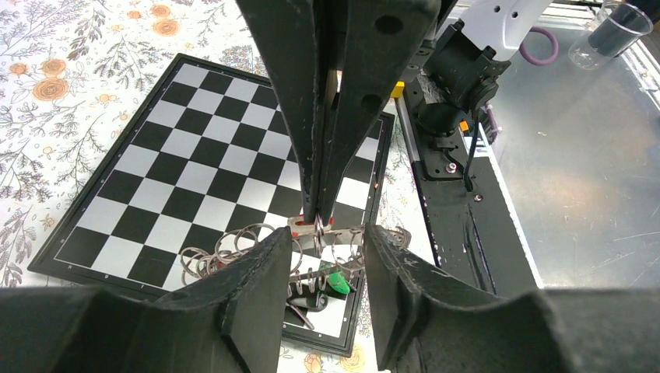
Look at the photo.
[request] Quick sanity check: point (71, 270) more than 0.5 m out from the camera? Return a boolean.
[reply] False
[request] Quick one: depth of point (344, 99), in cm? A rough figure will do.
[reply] 11 cm.
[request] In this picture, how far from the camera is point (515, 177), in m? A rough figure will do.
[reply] Roughly 0.48 m from the viewpoint.
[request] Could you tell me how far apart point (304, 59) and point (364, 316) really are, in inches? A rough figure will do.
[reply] It comes to 12 in.
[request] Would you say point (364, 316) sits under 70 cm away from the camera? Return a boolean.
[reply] True
